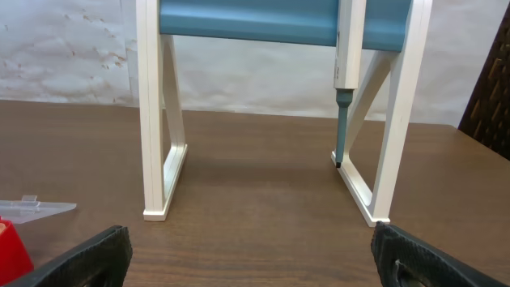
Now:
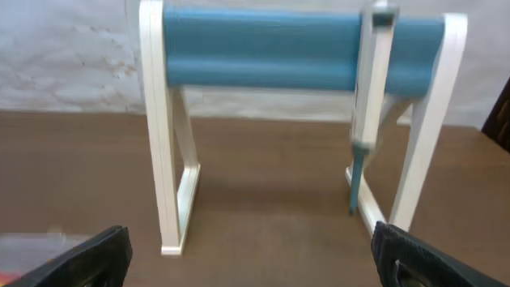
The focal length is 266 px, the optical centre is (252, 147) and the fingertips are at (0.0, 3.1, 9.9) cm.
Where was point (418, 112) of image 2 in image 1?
[395, 69]
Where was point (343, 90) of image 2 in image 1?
[326, 45]
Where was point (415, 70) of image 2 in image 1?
[390, 26]
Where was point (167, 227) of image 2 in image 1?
[151, 190]
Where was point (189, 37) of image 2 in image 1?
out of view
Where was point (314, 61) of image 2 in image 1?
[299, 14]
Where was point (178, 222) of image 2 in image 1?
[163, 188]
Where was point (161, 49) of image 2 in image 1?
out of view
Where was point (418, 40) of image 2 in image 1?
out of view
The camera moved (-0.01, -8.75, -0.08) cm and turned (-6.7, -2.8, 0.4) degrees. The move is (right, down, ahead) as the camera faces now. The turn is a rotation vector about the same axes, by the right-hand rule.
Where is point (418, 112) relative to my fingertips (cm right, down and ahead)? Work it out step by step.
In image 1: (395, 69)
Lens distortion: small
Corrected for the turn = (395, 69) rotated by (6.7, 2.8, -0.4) degrees = (418, 30)
Parallax in y = 30 − 112 = -82 px
Pixels from centre = 30 − 147 = -117 px
Depth = (focal length × move down − pixels from centre × move ahead) ÷ parallax = (266 × (-8.75) − (-117) × (-0.08)) ÷ (-82) = (-2327.5 − 9.36) ÷ (-82) = -2336.86 ÷ (-82) = 28.5 cm
Right of the camera ≈ 18.0 cm
Down from the camera ≈ -3.8 cm
From the fingertips = (right, down, depth) − fingertips = (18.0, -3.8, 28.5) − (0.0, 3.1, 9.9) = (18.0, -6.9, 18.6) cm
Between the fingers? no
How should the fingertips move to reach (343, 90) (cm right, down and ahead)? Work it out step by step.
In image 1: (326, 45)
Lens distortion: small
Corrected for the turn = (326, 45) rotated by (6.7, 2.8, -0.4) degrees = (344, 5)
Parallax in y = 5 − 90 = -85 px
Pixels from centre = 5 − 147 = -142 px
Depth = (focal length × move down − pixels from centre × move ahead) ÷ parallax = (266 × (-8.75) − (-142) × (-0.08)) ÷ (-85) = (-2327.5 − 11.36) ÷ (-85) = -2338.86 ÷ (-85) = 27.5 cm
Right of the camera = (x − centre x) × depth ÷ focal length = (343 − 252) × 27.5 ÷ 266 = 9.4 cm
Down from the camera = (y − centre y) × depth ÷ focal length = (90 − 147) × 27.5 ÷ 266 = -5.9 cm
From the fingertips = (right, down, depth) − fingertips = (9.4, -5.9, 27.5) − (0.0, 3.1, 9.9) = (9.4, -9.0, 17.6) cm
Between the fingers? no
